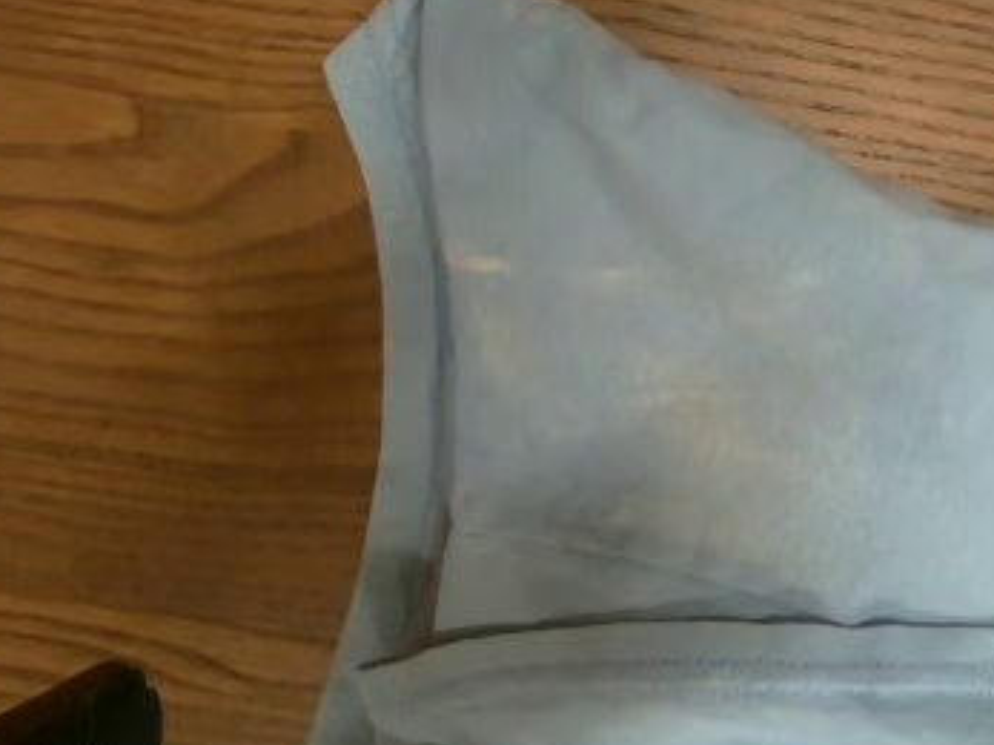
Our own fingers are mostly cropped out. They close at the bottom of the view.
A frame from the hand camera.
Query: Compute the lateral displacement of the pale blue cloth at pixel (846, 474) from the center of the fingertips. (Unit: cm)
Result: right 5.6
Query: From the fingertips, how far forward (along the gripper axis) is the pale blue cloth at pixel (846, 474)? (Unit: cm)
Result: 11.4
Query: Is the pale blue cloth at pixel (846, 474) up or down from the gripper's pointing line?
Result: down
